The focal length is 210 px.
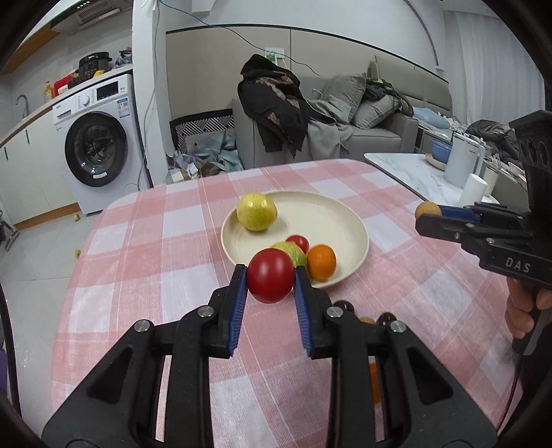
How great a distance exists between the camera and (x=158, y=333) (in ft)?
0.221

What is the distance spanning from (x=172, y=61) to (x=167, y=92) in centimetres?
29.4

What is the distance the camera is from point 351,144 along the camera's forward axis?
126.6 centimetres

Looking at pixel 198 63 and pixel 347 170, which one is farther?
pixel 198 63

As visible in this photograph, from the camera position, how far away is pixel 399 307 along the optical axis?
0.641 feet

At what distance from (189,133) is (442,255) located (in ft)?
5.977

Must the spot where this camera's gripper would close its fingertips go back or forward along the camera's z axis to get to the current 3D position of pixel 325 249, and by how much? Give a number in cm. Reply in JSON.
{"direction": "forward", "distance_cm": 9.4}

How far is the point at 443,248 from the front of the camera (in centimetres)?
26.4

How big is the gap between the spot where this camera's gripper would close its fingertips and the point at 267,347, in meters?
0.098

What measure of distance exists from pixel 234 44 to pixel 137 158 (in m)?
1.262

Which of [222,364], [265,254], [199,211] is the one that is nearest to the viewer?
[265,254]

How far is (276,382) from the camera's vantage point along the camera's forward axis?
0.469 feet

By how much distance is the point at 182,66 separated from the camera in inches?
52.09

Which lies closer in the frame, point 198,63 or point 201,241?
point 201,241

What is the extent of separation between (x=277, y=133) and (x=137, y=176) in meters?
0.889

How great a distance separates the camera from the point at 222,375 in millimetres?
147

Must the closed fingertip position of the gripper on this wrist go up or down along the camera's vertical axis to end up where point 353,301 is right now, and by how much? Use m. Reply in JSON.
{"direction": "down", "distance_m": 0.060}

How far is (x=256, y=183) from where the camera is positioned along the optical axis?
0.443 m

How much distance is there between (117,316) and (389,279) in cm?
33.7

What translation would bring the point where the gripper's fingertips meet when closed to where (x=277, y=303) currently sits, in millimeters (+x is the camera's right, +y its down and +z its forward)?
(8, 58, 84)

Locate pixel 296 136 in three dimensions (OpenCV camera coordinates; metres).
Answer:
(0.134, -0.416, 1.037)

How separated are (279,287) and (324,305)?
1.10 inches

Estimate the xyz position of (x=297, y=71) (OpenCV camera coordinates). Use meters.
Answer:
(0.252, -1.381, 1.659)

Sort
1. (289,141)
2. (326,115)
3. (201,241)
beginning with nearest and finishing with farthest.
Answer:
(201,241)
(289,141)
(326,115)

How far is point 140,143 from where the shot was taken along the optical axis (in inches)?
41.87

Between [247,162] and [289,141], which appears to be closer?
[289,141]

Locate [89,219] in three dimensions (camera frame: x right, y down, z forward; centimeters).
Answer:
(-127.9, 1.8, 109.1)
